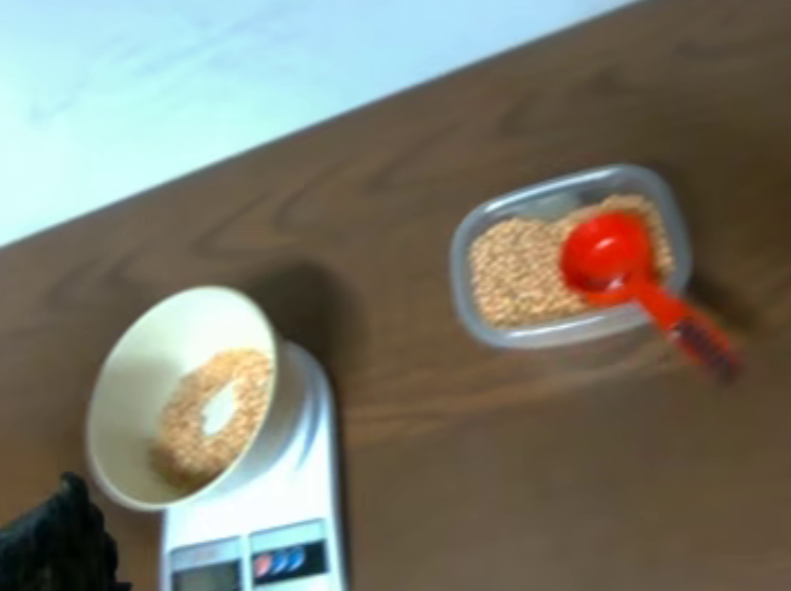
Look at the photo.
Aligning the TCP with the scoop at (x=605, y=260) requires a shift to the right.
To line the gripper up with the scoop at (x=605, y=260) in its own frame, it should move 11.4 cm right and 13.5 cm down.
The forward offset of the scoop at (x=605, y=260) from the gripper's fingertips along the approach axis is 38.9 cm.
